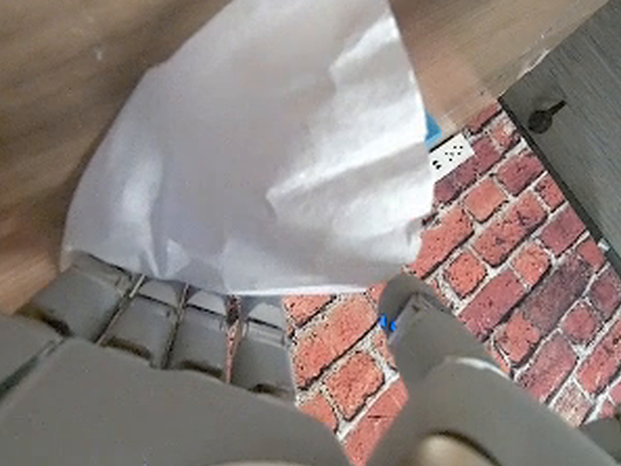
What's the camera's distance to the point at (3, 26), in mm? 66 millimetres or so.
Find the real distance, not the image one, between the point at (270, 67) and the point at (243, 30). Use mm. roughly 8 millimetres
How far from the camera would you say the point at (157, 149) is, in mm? Somewhere near 101 millimetres.
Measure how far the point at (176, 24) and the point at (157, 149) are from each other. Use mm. Around 24 millimetres, point to point.
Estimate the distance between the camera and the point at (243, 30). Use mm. About 93 millimetres.
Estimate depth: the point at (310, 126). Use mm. Roughly 100 millimetres.
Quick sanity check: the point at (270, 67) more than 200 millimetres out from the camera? No.
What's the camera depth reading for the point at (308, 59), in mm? Looks like 96 millimetres.
